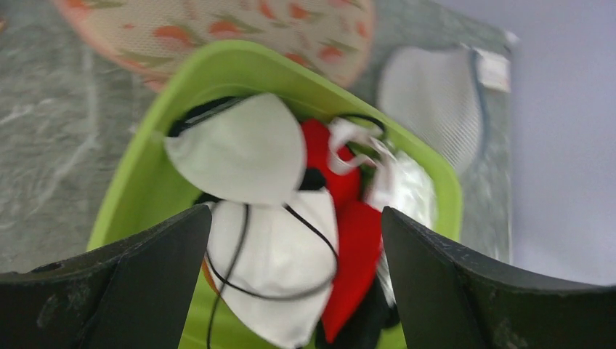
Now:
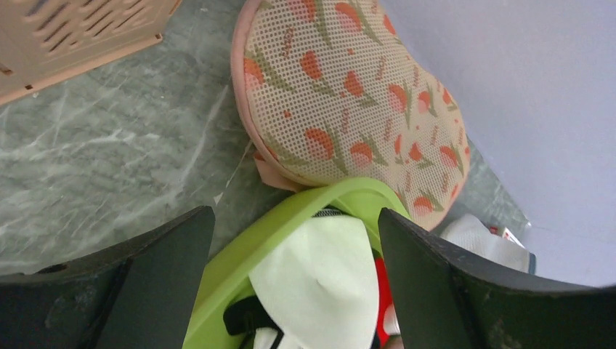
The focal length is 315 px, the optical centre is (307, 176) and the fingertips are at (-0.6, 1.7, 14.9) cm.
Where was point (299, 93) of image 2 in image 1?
[128, 3]
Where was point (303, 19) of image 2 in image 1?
out of view
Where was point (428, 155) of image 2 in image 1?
[315, 7]
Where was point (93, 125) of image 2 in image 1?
out of view
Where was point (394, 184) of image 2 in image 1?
[284, 46]
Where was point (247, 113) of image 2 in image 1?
[92, 41]
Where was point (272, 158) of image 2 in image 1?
[136, 68]
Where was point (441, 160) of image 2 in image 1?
[331, 6]
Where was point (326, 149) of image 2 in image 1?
[183, 40]
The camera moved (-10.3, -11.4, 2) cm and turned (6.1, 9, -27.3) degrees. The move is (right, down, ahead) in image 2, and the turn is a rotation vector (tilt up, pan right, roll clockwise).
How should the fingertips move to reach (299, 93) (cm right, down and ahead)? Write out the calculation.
Same point in image 1: (128, 3)
Lens distortion: small
Corrected for the turn = (128, 3) rotated by (-6.1, -9, 27.3) degrees = (171, -42)
Disparity in y = -42 - 93 = -135 px
Pixels from centre = -42 - 176 = -218 px
Depth = (focal length * move down - pixels from centre * move ahead) / disparity = (315 * (-11.4) - (-218) * 2) / (-135) = (-3591 - (-436)) / (-135) = -3155 / (-135) = 23.4 cm
Right of the camera = (x - centre x) * depth / focal length = (299 - 307) * 23.4 / 315 = -0.6 cm
Down from the camera = (y - centre y) * depth / focal length = (93 - 176) * 23.4 / 315 = -6.2 cm
From the fingertips = (right, down, depth) - fingertips = (-0.6, -6.2, 23.4) - (-0.6, 1.7, 14.9) = (0.0, -7.9, 8.5) cm
Between the fingers? no
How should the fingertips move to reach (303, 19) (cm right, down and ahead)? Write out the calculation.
Same point in image 1: out of view, so can't triangulate
Estimated depth ~ 22.6 cm
Right of the camera = (x - centre x) * depth / focal length = (303 - 307) * 22.6 / 315 = -0.3 cm
Down from the camera = (y - centre y) * depth / focal length = (19 - 176) * 22.6 / 315 = -11.3 cm
From the fingertips = (right, down, depth) - fingertips = (-0.3, -11.3, 22.6) - (-0.6, 1.7, 14.9) = (0.3, -13.0, 7.7) cm
Between the fingers? no
